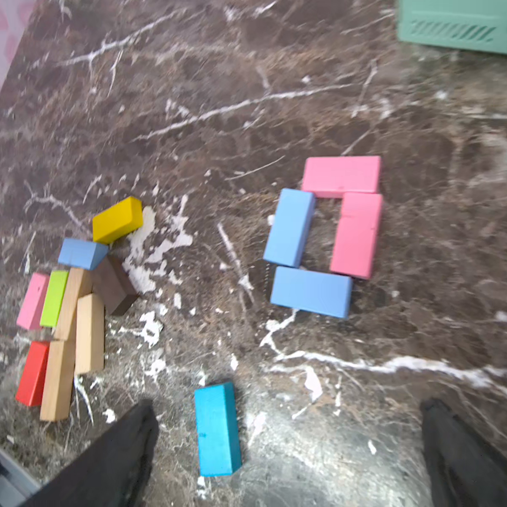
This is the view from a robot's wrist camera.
true width of the yellow wooden brick seen at (119, 219) (cm) = 3.5
true width of the blue block seen at (215, 410) (cm) = 3.3
true width of the dark brown block seen at (114, 287) (cm) = 3.7
distance camera to the dark brown block seen at (114, 287) (cm) = 29.8
